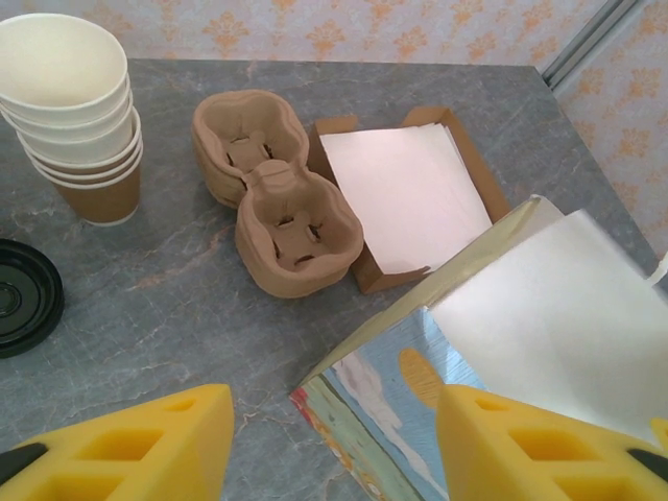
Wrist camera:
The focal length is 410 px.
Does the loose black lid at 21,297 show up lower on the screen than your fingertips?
no

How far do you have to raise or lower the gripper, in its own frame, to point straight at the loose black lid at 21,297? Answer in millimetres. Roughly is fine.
down by 108 millimetres

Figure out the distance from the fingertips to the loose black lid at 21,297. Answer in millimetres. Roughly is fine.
351 millimetres

